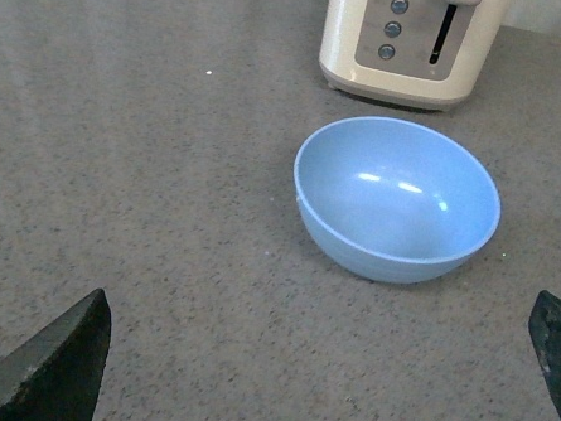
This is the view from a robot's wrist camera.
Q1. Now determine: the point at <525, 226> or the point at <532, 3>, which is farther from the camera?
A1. the point at <532, 3>

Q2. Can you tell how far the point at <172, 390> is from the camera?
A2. 26.9 cm

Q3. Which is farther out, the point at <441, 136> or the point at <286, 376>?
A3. the point at <441, 136>

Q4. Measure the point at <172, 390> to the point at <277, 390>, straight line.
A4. 5.7 cm

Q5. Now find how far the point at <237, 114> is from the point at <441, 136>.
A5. 18.6 cm

